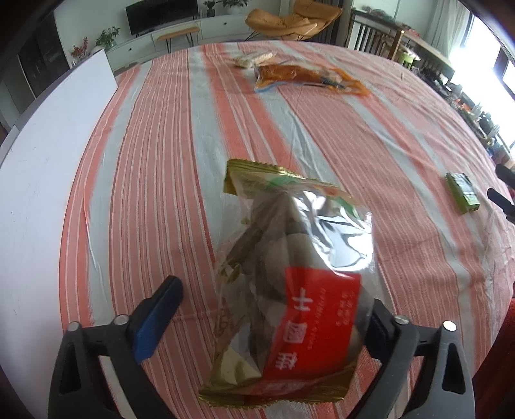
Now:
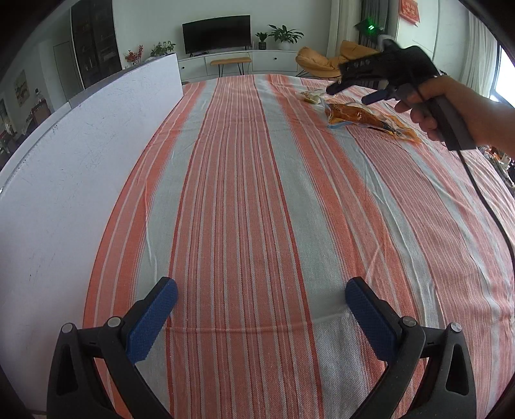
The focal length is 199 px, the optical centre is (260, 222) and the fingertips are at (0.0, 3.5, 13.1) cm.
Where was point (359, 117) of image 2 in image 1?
[293, 76]
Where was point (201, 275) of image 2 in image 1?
[132, 274]
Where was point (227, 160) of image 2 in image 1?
[149, 152]
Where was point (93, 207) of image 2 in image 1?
[45, 232]
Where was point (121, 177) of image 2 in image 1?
[64, 193]
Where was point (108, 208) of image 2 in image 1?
[59, 226]
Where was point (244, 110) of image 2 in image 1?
[171, 91]
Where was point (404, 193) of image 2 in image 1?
[340, 153]
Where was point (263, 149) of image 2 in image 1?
[183, 131]
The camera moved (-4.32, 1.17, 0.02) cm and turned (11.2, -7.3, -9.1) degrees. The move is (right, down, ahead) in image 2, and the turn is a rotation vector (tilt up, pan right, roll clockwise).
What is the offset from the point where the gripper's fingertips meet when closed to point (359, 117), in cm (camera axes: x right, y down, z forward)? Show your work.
Match in image 1: (293, 76)
Lens distortion: too large to triangulate
Depth ~ 22.9 cm
Right of the camera ~ 14.1 cm
Down from the camera ~ -14.8 cm
From the fingertips = (right, down, depth) - fingertips = (14.1, -14.8, 22.9) - (0.0, 3.5, 13.1) = (14.1, -18.3, 9.8) cm
Between the fingers? no
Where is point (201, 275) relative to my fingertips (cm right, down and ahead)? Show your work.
Match in image 1: (132, 274)
Lens distortion: too large to triangulate
Depth ~ 11.5 cm
Right of the camera ~ -3.7 cm
Down from the camera ~ 3.3 cm
From the fingertips = (right, down, depth) - fingertips = (-3.7, 3.3, 11.5) - (0.0, 3.5, 13.1) = (-3.7, -0.2, -1.6) cm
Between the fingers? maybe
